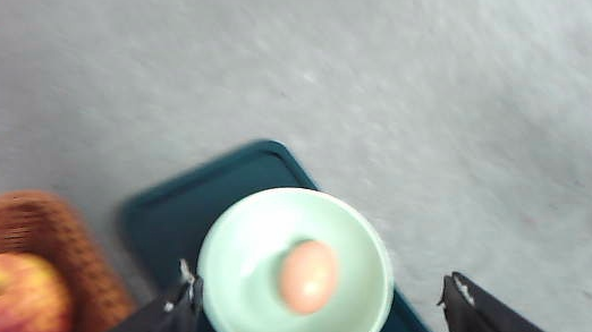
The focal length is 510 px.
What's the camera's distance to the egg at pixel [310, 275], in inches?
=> ~15.8 in
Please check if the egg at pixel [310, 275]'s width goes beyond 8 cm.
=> no
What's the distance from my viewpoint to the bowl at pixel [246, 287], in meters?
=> ~0.410 m
